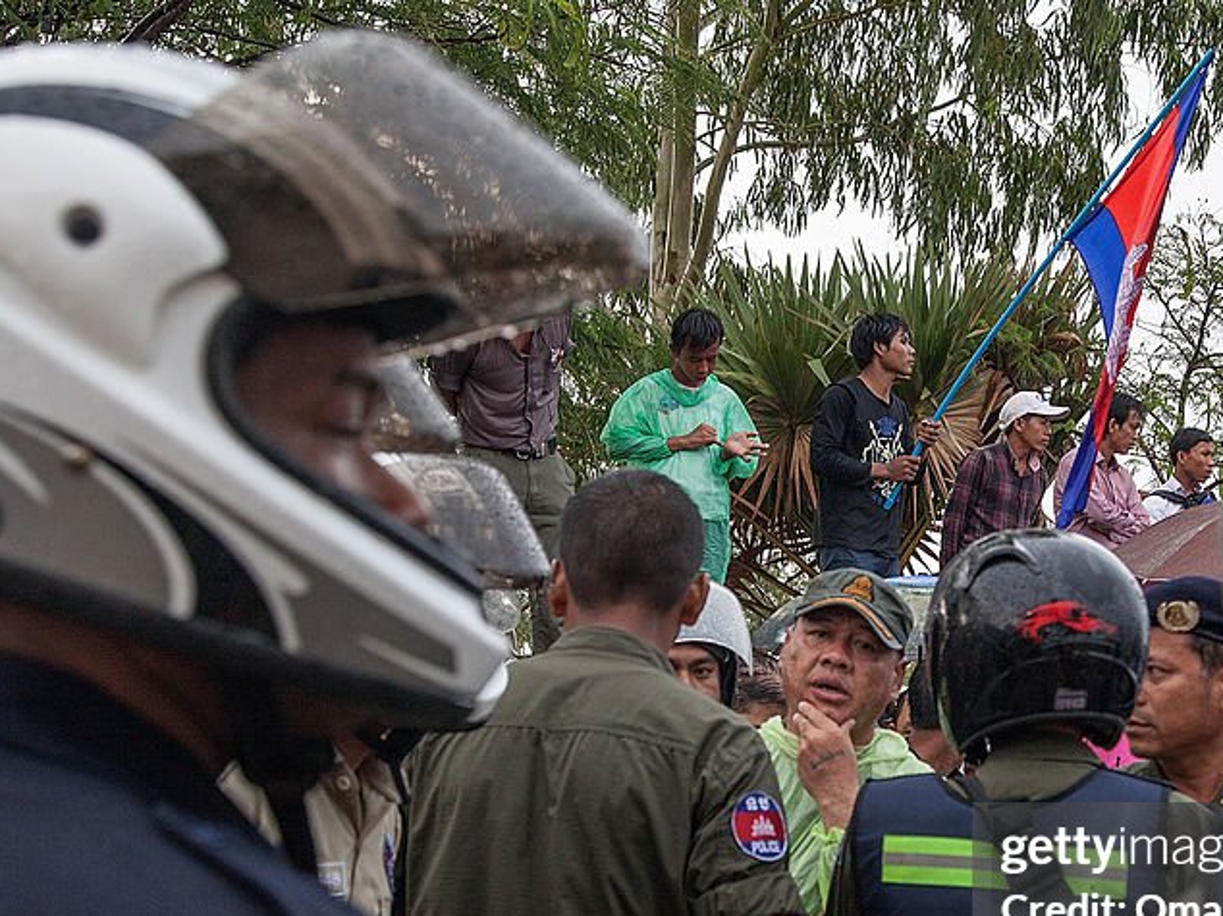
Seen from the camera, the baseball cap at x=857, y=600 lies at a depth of four hundred ninety-four centimetres.
